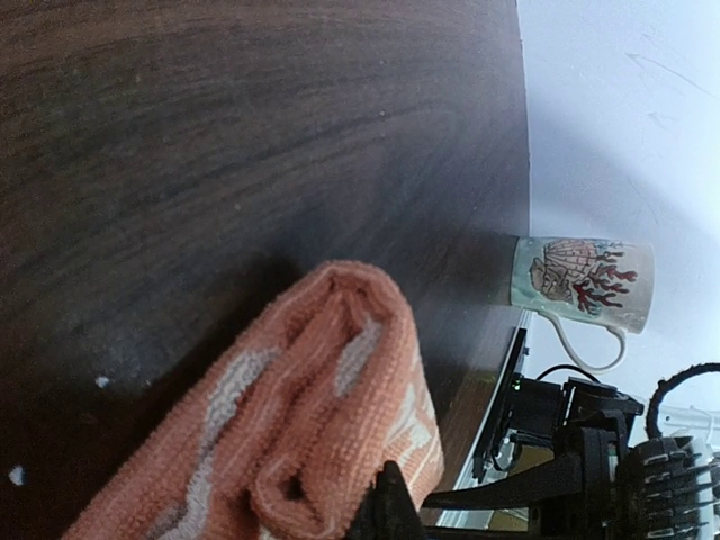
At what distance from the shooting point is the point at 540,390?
374mm

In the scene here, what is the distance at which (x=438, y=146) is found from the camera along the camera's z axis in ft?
0.487

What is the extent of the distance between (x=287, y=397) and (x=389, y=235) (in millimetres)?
68

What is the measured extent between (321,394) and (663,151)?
0.493 metres

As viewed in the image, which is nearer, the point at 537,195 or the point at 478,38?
the point at 478,38

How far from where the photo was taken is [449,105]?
0.513ft

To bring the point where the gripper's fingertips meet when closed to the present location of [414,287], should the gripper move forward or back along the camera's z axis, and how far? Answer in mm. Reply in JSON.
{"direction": "forward", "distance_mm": 53}

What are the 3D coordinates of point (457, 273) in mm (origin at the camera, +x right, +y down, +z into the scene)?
(45, -4, 192)

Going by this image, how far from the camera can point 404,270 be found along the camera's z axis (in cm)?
13.5

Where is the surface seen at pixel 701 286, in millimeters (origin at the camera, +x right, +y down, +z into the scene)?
(467, 7, 392)

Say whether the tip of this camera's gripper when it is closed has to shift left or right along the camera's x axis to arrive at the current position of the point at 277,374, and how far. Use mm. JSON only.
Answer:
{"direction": "left", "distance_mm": 19}

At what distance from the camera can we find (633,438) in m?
0.310

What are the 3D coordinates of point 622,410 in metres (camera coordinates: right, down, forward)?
(0.257, 0.130, 0.311)

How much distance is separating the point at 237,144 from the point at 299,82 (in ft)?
0.077

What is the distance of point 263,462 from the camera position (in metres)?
0.062

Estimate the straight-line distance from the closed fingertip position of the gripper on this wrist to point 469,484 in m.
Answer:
0.314

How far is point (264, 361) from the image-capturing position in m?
0.072

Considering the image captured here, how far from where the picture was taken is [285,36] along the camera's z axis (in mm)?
69

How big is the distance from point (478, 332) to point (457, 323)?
0.202ft

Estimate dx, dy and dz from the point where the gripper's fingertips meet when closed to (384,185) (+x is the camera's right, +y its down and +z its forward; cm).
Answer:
(0.3, -8.3, 2.2)

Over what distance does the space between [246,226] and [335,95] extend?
43 millimetres

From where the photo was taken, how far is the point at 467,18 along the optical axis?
0.554 ft

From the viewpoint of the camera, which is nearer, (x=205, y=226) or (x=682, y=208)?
(x=205, y=226)

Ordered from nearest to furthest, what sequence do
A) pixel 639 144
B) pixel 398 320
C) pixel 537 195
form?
pixel 398 320 < pixel 639 144 < pixel 537 195

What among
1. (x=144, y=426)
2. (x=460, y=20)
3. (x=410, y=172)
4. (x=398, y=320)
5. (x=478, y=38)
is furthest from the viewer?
(x=478, y=38)

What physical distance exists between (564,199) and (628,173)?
3.72 inches

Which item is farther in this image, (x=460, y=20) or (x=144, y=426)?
(x=460, y=20)
